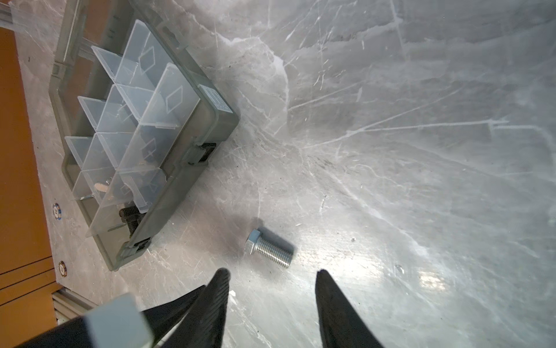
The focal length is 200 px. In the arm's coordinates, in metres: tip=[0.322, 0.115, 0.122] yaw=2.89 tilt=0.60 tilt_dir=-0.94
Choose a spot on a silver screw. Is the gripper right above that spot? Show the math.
Silver screw: at (255, 244)
Going straight down, the gripper lands at: (321, 213)
Gap right in the picture: about -0.064 m
Gap up in the picture: about -0.035 m
Picture right, in the arm's axes = (cos(yaw), sin(yaw)) = (cos(2.89), sin(2.89)) = (-0.969, 0.249)
Picture up, in the arm's axes = (-sin(yaw), cos(yaw)) = (-0.249, -0.969)
Move = gap right * picture right + gap up * picture up = -0.064 * (-0.969, 0.249) + (-0.035) * (-0.249, -0.969) = (0.071, 0.018) m
Goal = tip + move = (0.322, 0.115) + (0.071, 0.018) = (0.393, 0.133) m
Length of the move = sqrt(0.071^2 + 0.018^2) = 0.073 m
Lined up (within 0.02 m)? 0.073 >= 0.02, so no
